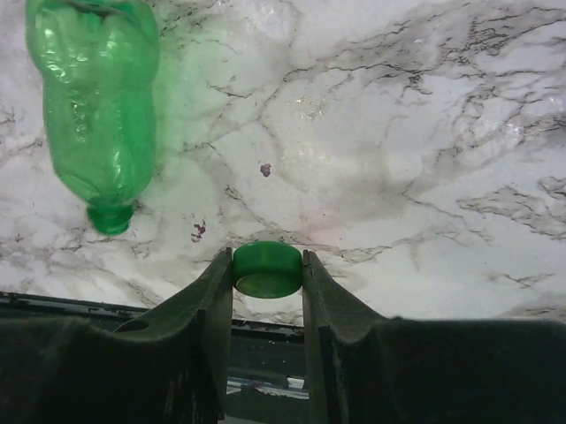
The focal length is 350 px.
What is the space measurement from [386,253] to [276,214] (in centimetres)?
8.0

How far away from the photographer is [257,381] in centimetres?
34.5

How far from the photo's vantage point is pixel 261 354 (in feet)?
1.072

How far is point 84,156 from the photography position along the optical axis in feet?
0.634

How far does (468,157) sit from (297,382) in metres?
0.253

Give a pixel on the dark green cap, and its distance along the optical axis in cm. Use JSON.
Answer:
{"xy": [266, 272], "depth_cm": 13.1}

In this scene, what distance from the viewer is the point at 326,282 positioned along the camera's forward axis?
104 mm

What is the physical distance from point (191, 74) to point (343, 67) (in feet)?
0.313

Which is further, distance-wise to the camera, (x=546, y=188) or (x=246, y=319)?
(x=246, y=319)

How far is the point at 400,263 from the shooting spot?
0.237 meters

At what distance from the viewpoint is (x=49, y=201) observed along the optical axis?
1.026 ft

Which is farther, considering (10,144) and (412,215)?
(10,144)

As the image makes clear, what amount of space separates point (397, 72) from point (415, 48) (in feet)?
0.046

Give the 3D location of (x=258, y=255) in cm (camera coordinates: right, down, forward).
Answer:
(-1.0, 1.6, 13.3)

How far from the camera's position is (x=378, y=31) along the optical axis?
0.177m

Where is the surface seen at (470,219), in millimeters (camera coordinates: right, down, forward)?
(112, 3, 208)

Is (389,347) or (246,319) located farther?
(246,319)

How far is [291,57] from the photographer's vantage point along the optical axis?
19.6 centimetres
